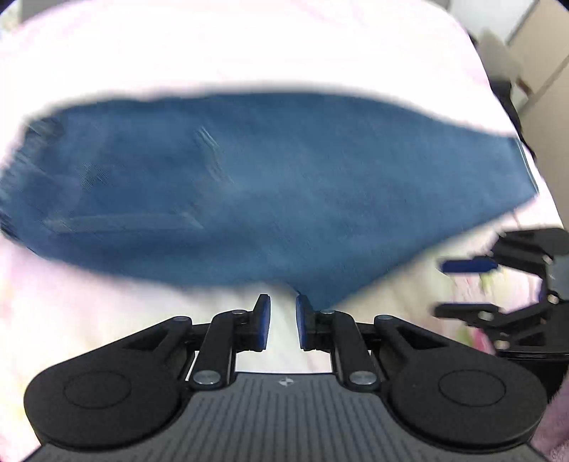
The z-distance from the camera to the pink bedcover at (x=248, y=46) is 336mm.
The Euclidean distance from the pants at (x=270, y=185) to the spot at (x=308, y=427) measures 201mm.
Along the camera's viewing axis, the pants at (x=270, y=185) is 227mm out.
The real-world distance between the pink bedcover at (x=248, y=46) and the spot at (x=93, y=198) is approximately 323mm.
